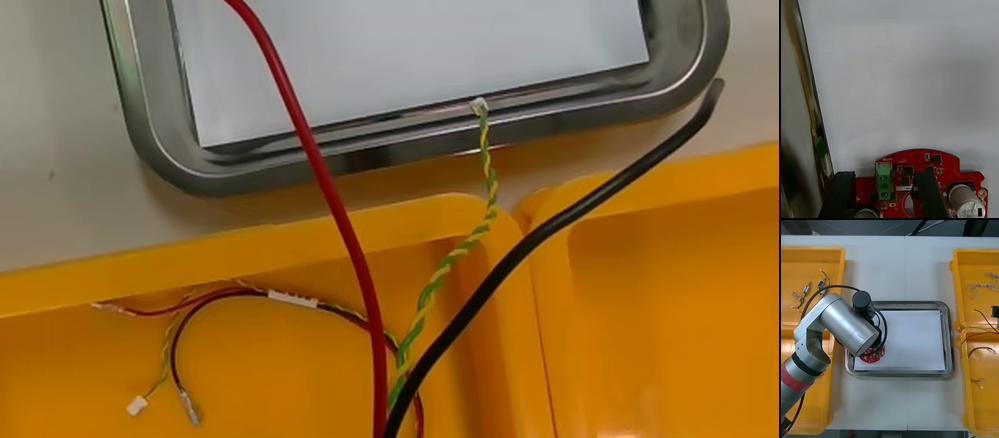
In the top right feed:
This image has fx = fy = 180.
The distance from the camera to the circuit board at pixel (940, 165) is 11.9 cm.
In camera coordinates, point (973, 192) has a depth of 11.4 cm.
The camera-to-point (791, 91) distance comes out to 9.0 cm.
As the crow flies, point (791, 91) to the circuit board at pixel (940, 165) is 9.8 cm.
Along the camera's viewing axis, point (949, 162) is 11.9 cm out.
